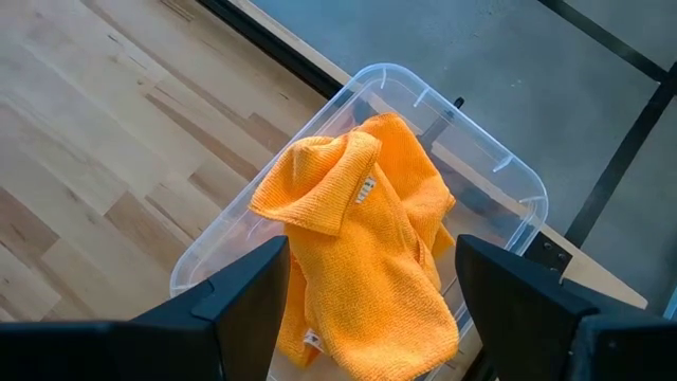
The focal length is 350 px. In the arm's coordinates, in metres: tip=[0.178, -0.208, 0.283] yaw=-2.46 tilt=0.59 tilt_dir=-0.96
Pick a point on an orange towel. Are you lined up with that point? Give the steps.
Orange towel: pixel (360, 254)
Where the gripper would land: (349, 262)
Offset right in the image: about 0.009 m
Offset up in the image: about 0.006 m
Image right, in the arm's axes = (cos(yaw), sin(yaw)) = (cos(-2.46), sin(-2.46)) = (-0.777, -0.630)
Image up, in the arm's axes = (-sin(yaw), cos(yaw)) = (0.630, -0.777)
Move = offset right * image right + offset up * image up = 0.009 * (-0.777, -0.630) + 0.006 * (0.630, -0.777) = (-0.003, -0.010) m
Goal = tip + move = (0.178, -0.208) + (-0.003, -0.010) = (0.175, -0.218) m
Distance to move = sqrt((-0.003)^2 + (-0.010)^2) = 0.010 m
Lined up (within 0.02 m)? 0.010 < 0.02, so yes
